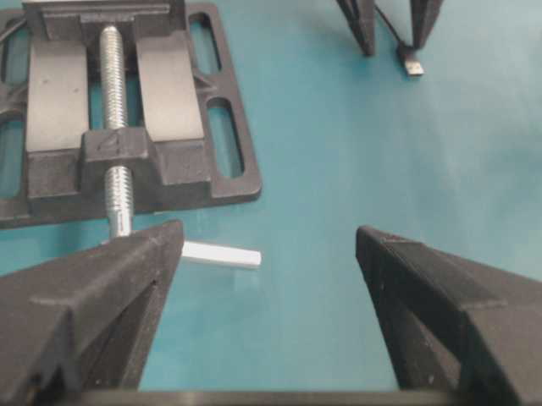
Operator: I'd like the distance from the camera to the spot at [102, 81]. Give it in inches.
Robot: 12.9 inches
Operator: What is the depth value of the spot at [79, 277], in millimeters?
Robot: 103 millimeters
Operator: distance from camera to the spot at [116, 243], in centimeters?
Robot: 13.1 centimeters
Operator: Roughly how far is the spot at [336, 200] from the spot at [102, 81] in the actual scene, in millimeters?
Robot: 164 millimeters
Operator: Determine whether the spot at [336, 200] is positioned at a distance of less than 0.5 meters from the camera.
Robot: Yes
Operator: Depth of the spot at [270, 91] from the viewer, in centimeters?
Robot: 39.7 centimeters
